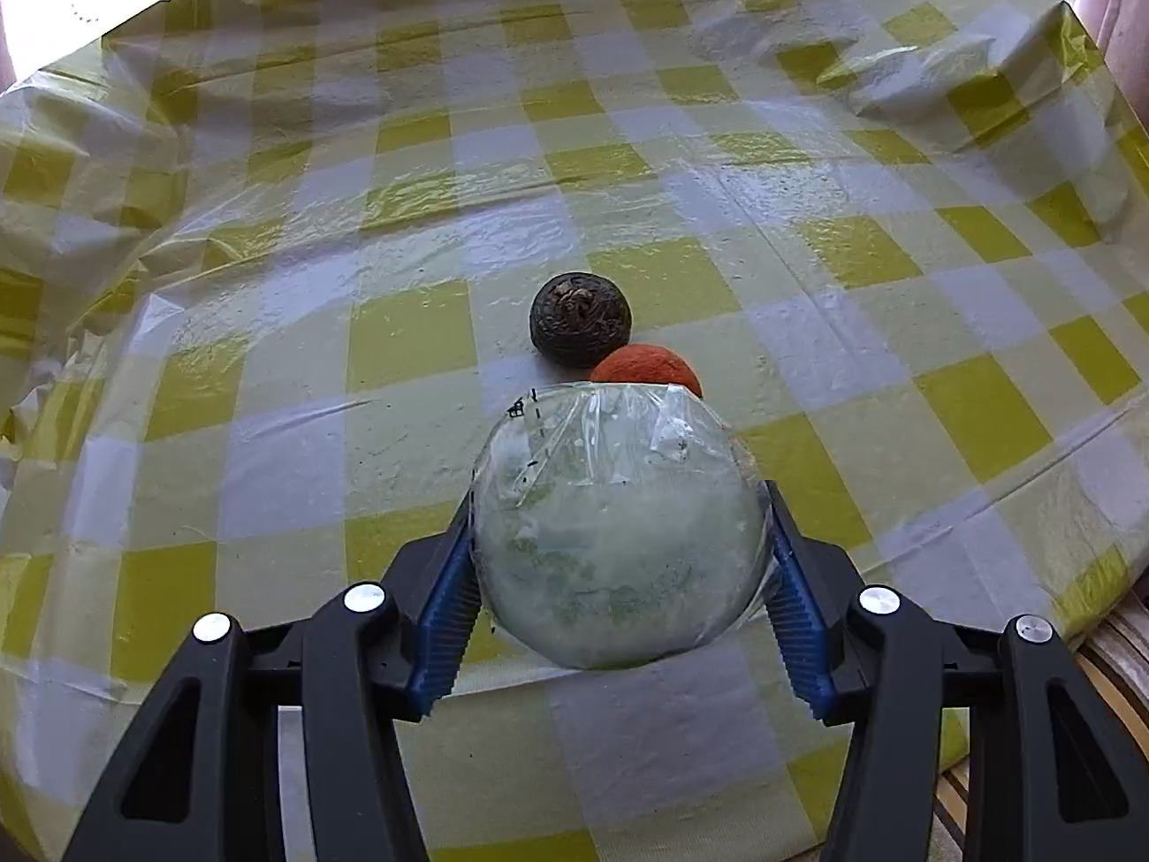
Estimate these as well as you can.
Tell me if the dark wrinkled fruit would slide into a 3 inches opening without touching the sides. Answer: yes
